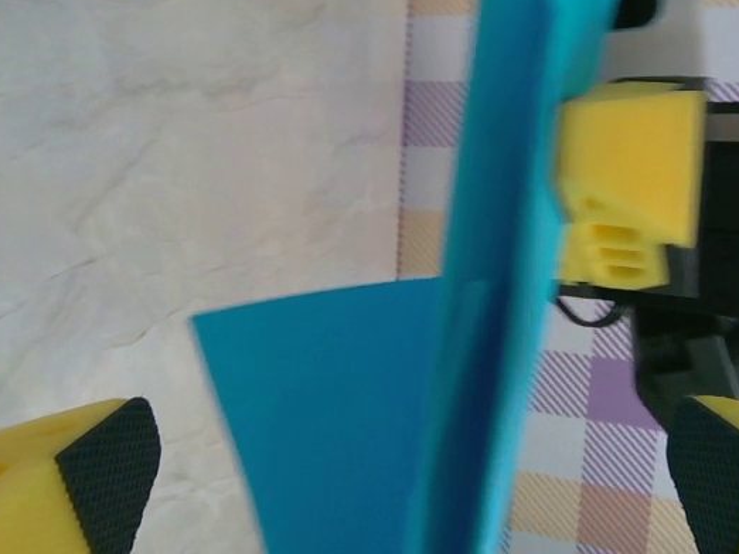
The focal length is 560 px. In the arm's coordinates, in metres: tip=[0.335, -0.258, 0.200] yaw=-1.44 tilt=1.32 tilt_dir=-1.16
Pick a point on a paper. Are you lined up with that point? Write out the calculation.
Paper: pixel (513, 241)
Going straight down, the gripper lands at: (410, 426)
Error right in the picture ≈ 0.013 m
Error up in the picture ≈ 0.030 m
Picture right, in the arm's axes = (cos(yaw), sin(yaw)) = (cos(-1.44), sin(-1.44)) = (0.130, -0.991)
Picture up, in the arm's axes = (-sin(yaw), cos(yaw)) = (0.991, 0.130)
Move = error right * picture right + error up * picture up = 0.013 * (0.130, -0.991) + 0.030 * (0.991, 0.130) = (0.031, -0.009) m
Goal = tip + move = (0.335, -0.258) + (0.031, -0.009) = (0.366, -0.267) m
Distance to move = sqrt(0.031^2 + (-0.009)^2) = 0.032 m
Lined up (within 0.02 m)? 0.032 >= 0.02, so no
